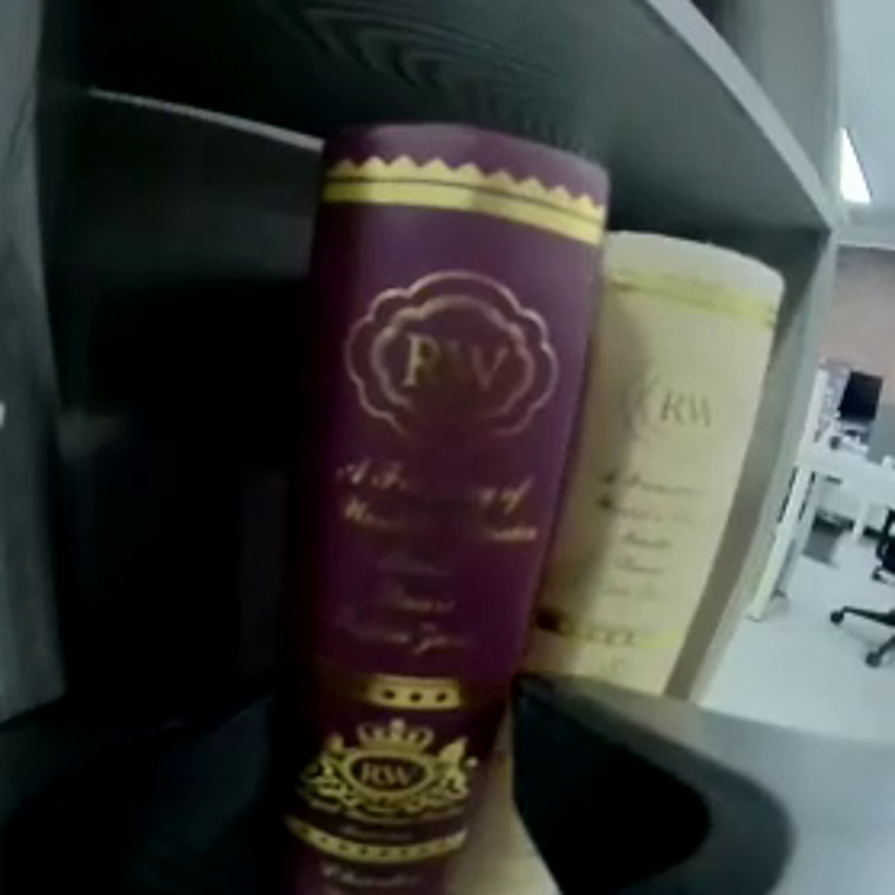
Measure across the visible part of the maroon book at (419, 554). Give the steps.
Real size ≈ 4.2 cm
Endpoints: (299, 542), (541, 568)
Size in the image = √((541 − 299)² + (568 − 542)²) = 243 px
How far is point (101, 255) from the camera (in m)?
0.135
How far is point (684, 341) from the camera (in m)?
0.092
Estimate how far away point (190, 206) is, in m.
0.149
